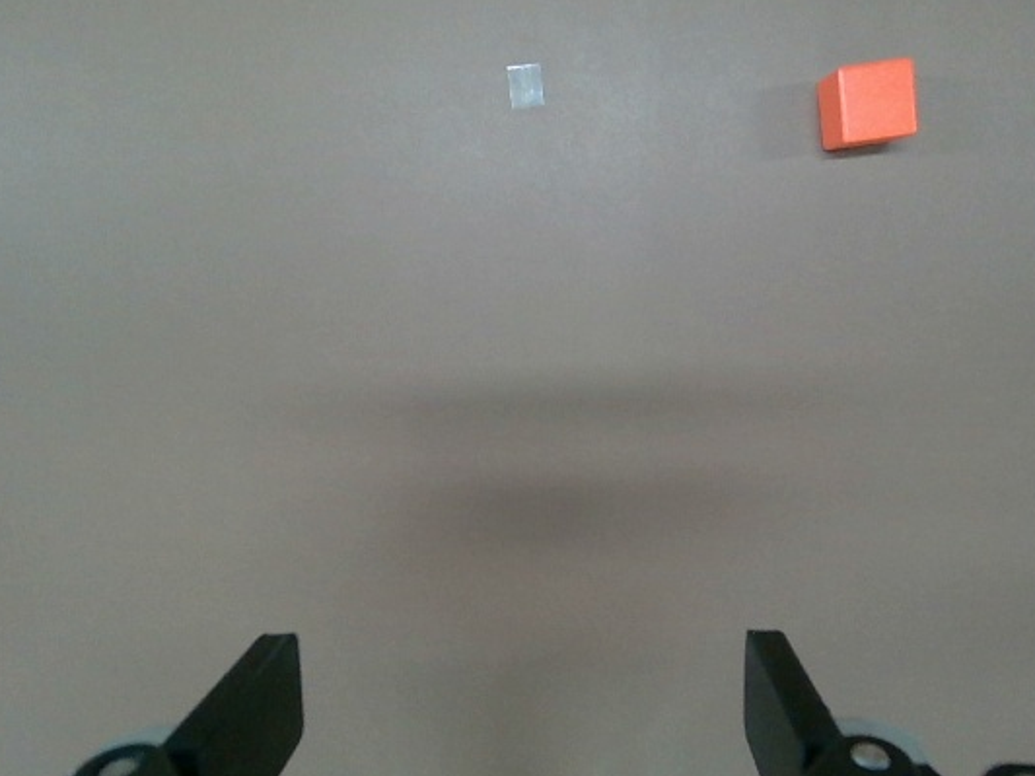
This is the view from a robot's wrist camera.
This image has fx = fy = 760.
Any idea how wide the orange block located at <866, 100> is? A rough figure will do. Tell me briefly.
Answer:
The real-world width of the orange block located at <866, 100> is close to 61 millimetres.
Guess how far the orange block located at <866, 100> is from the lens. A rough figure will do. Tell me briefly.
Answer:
The range from the camera to the orange block located at <866, 100> is 494 millimetres.
